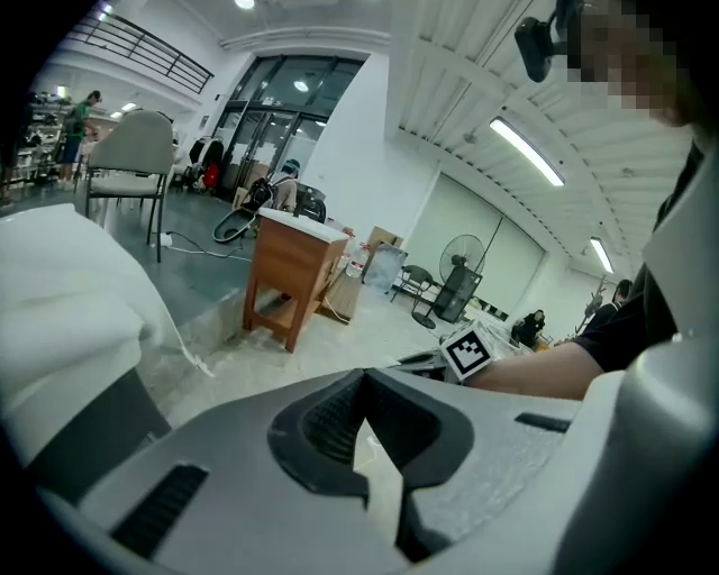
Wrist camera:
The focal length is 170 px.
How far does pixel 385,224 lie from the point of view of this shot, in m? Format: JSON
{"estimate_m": 3.179}

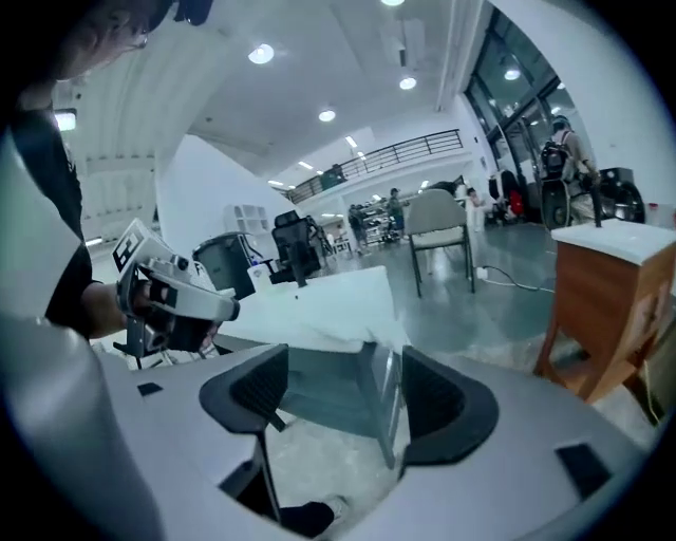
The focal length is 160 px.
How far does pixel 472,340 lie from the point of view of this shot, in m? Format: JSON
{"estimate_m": 0.631}

